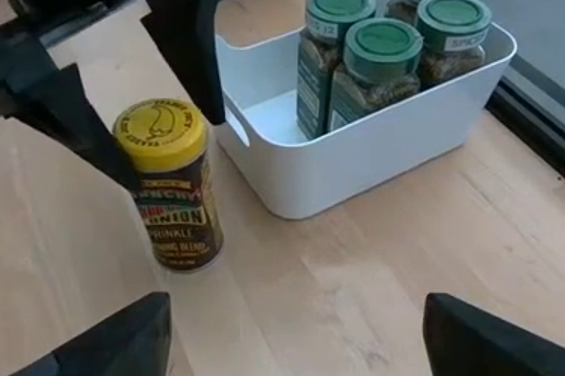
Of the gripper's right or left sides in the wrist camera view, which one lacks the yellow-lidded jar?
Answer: Right
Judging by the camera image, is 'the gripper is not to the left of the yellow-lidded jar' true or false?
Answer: True
